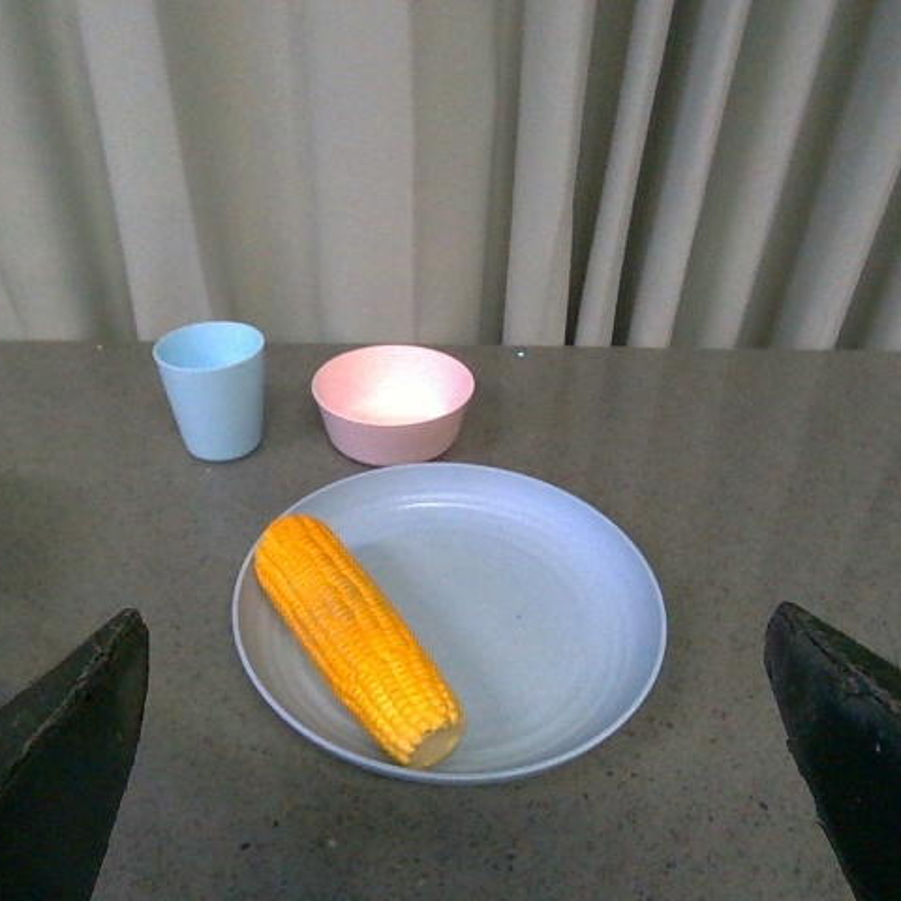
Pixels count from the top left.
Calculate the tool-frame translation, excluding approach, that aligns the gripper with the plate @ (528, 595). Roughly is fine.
Right 7 cm, down 21 cm.
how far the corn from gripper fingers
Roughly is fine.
25 cm.
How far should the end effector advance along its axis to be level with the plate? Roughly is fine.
25 cm.
